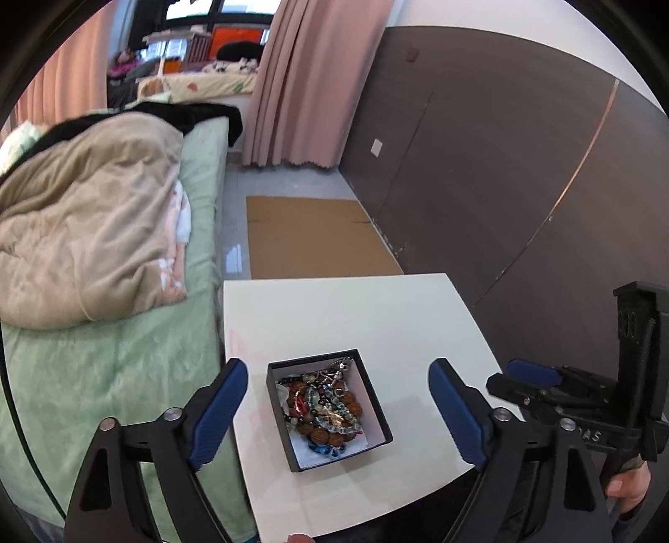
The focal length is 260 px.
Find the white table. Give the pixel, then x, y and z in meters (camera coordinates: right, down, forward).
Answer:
[376, 317], at (0.063, 0.042, 0.402)

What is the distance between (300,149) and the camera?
4.912 ft

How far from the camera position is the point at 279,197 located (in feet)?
4.434

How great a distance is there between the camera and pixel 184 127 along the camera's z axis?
2.314 ft

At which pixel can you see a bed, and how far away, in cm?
(138, 376), 23.7 cm

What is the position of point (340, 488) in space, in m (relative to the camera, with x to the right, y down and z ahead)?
(0.004, 0.220, 0.224)

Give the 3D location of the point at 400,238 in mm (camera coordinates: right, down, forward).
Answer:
(306, -251, 1195)

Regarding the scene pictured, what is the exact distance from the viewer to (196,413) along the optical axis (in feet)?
0.232

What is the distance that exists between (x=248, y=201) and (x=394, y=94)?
99.1cm

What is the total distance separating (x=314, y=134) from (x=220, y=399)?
173.0 cm

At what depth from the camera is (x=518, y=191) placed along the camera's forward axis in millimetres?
601

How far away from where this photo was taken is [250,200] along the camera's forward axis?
4.170 ft

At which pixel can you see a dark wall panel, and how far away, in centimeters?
(522, 176), 57.4 centimeters

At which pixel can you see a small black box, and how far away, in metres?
(378,417), 0.247 metres

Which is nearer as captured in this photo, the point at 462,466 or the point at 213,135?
the point at 462,466

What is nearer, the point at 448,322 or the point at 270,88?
the point at 448,322

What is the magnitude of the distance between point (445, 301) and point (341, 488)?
1.221 feet

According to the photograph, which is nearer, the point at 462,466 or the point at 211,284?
the point at 462,466

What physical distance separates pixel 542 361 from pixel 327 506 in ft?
2.333

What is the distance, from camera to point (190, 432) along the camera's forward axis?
6.3cm

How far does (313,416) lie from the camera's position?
24.4 cm
